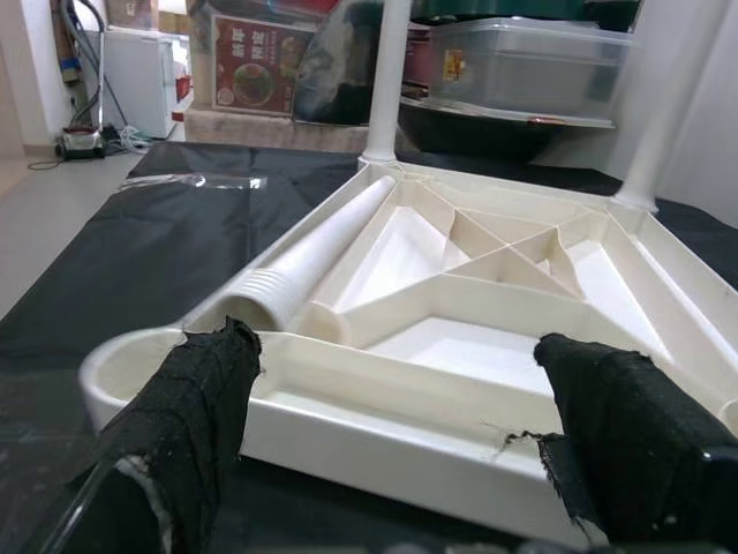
Q: Camera distance of the surface at (173, 413) in cm? Just the number.
A: 6.8
Q: The surface at (208, 96) and the surface at (579, 122): distance in cm? Just the number.
A: 79.8
Q: How far back from the lens is the surface at (152, 516) in cm? Just the number.
A: 6.2
Q: How far is the surface at (70, 329) from me, looking through this camera in cm? Just the number.
A: 28.1
Q: Is the surface at (208, 96) at less than 70 cm from the camera?
A: Nope
